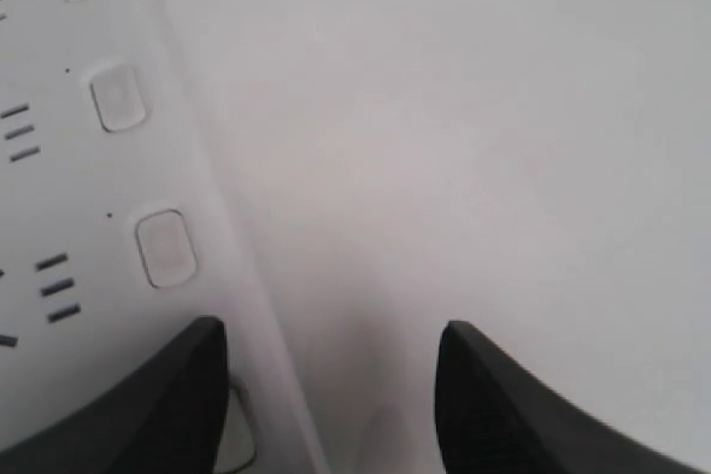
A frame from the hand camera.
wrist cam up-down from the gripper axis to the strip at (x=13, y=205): 32 mm up
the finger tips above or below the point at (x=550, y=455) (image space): Above
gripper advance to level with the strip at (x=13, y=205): 25 mm
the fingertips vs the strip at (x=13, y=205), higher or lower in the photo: Lower
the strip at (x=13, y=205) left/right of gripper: Left
